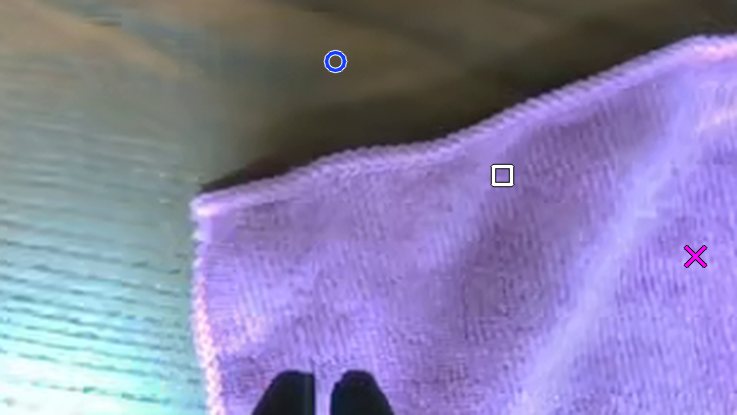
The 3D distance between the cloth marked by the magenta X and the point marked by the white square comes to 51 mm.
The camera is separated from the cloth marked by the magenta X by 188 mm.
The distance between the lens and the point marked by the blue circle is 176 mm.
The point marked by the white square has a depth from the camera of 179 mm.
